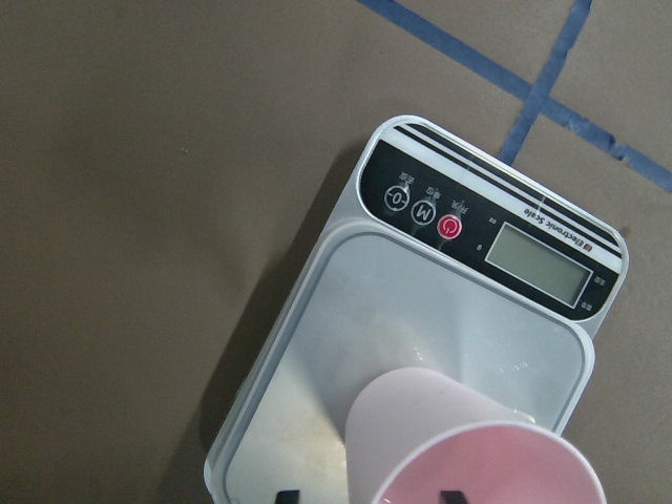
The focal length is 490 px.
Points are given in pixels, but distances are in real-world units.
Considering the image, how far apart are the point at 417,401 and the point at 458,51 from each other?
17.2cm

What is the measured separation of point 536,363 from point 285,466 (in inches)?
4.93

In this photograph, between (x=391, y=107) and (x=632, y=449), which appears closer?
(x=391, y=107)

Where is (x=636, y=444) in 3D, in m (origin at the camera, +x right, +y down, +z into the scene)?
(0.174, 0.110, 0.282)

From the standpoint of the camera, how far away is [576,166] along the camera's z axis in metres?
0.260

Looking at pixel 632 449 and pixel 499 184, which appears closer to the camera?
pixel 499 184

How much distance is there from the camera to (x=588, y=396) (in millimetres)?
275

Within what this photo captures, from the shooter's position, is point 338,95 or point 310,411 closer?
point 310,411

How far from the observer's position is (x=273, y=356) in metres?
0.214

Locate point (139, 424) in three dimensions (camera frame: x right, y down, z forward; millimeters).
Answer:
(-98, 85, 243)

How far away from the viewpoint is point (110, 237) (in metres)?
0.233

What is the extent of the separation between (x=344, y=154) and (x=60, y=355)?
0.169 meters

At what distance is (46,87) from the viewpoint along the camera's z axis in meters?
0.223

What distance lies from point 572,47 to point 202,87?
19.0cm

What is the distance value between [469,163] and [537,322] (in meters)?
0.081

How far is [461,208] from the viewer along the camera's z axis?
23.3 centimetres

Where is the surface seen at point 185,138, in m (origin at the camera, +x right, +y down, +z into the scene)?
(-0.072, -0.056, 0.233)

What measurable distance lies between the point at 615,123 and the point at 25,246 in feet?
0.999

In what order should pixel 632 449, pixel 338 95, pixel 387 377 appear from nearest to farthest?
pixel 387 377 → pixel 338 95 → pixel 632 449

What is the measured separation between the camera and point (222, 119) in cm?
23.5

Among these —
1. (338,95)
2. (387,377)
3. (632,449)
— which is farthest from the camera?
(632,449)

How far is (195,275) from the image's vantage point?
0.240m

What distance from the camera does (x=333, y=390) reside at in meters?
0.219
